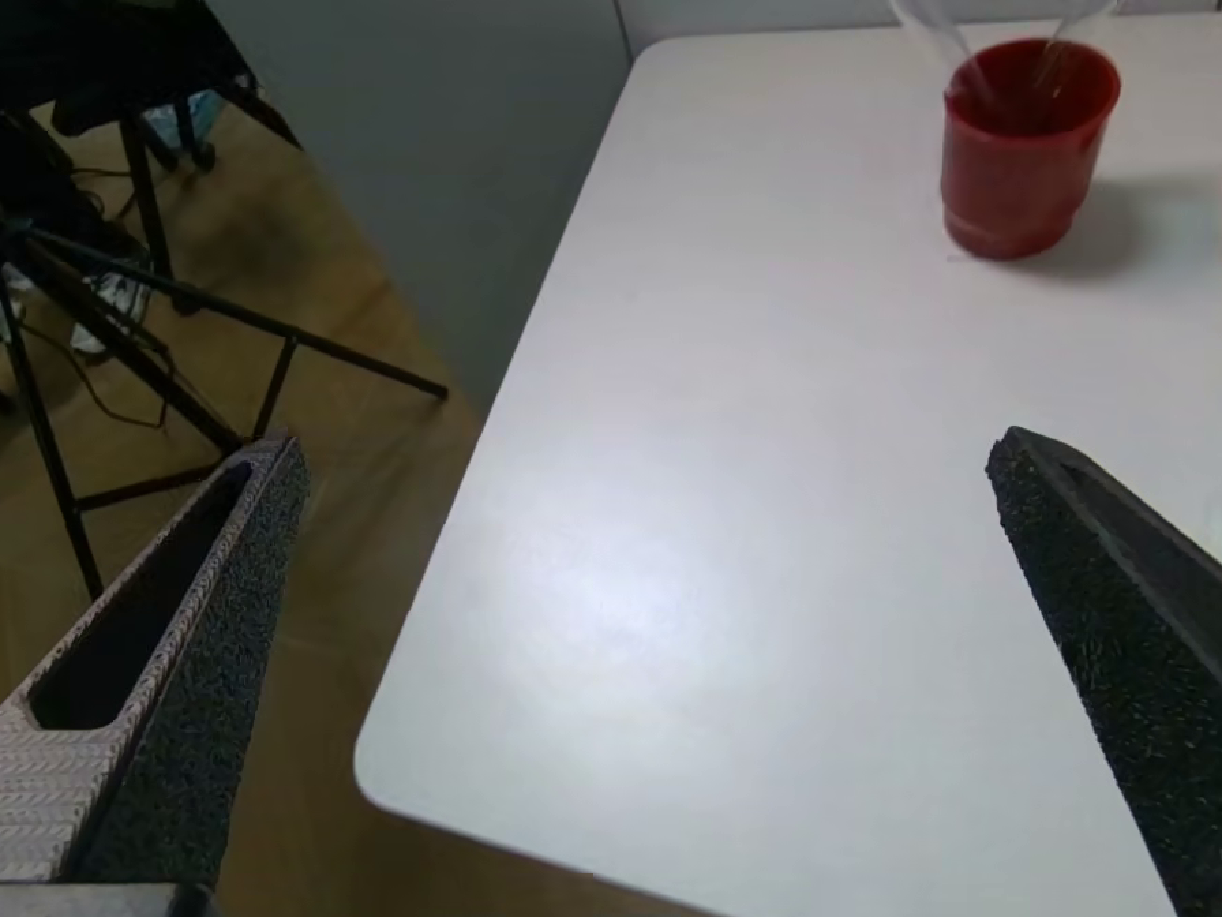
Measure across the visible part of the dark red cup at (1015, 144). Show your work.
Actual size ≈ 7.8 cm
Opposite edges: (946, 122), (1093, 170)
Size in the image = √((1093 - 946)² + (170 - 122)²) = 155 px
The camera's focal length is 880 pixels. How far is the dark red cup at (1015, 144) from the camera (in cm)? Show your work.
Depth = focal length × actual size / size in the image = 880 × 7.8 / 155 = 44.3 cm
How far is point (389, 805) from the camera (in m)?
0.451
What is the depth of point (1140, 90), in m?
0.547
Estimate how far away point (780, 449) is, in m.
0.488
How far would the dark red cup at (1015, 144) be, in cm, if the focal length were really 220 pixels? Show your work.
Depth = focal length × actual size / size in the image = 220 × 7.8 / 155 = 11.1 cm
